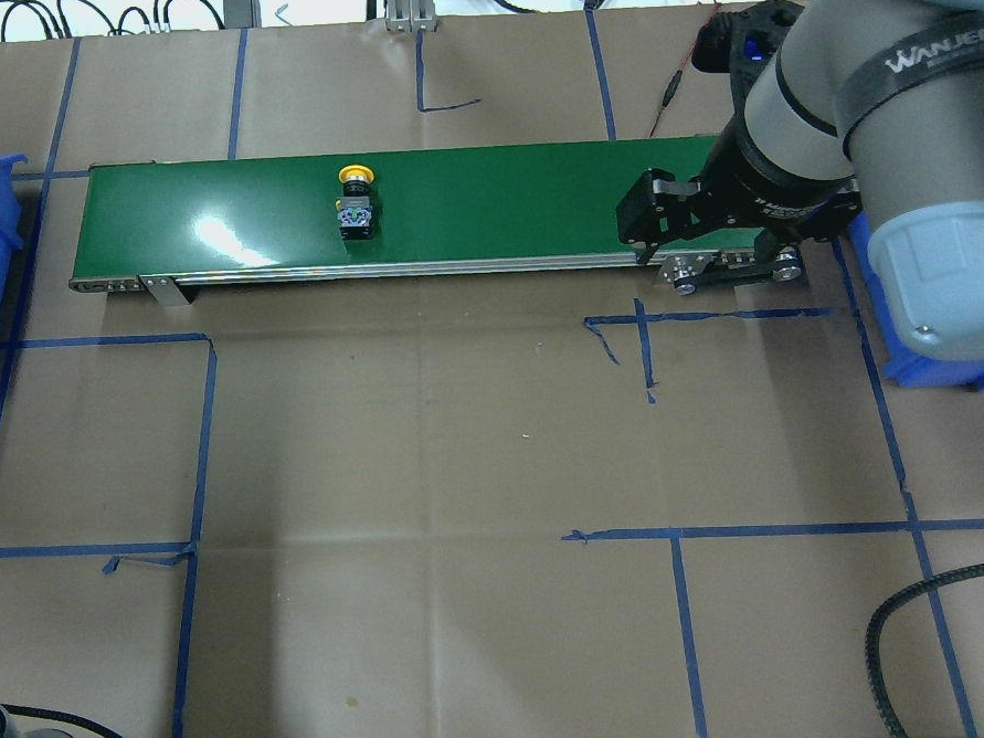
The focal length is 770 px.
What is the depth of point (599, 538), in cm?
77.7
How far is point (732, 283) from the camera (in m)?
0.860
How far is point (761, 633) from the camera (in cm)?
73.7
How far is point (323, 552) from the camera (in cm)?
79.0
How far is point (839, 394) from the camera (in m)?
0.829
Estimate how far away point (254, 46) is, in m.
1.081
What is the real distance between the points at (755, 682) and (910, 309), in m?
0.550
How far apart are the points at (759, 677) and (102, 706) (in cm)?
62.3
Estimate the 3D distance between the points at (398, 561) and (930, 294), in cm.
58.4
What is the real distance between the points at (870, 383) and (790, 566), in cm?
22.6
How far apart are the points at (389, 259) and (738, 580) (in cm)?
48.1
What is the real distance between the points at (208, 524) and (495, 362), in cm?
35.3
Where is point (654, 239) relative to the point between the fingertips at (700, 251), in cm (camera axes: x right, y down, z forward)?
-5.1, -0.3, -4.7
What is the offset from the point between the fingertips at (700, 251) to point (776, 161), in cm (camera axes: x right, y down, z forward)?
-2.5, -2.9, -17.6
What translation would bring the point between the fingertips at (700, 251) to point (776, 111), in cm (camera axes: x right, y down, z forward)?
-3.5, -5.0, -19.6
